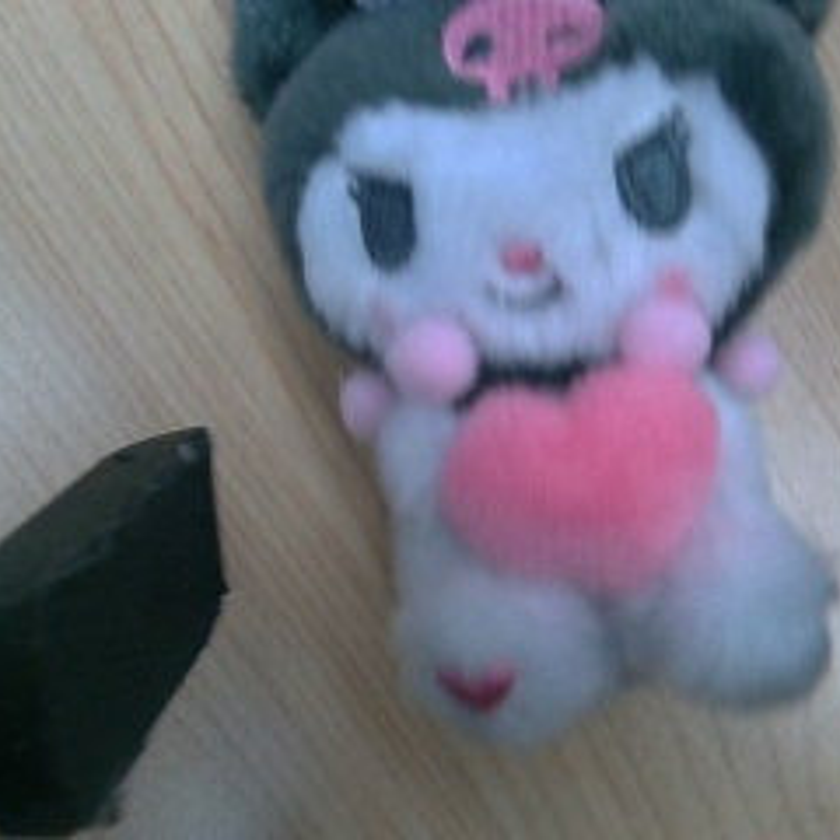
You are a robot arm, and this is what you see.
[request] Tell me if the pink heart at [579, 474] is wider than 0.5 inches.
[reply] Yes
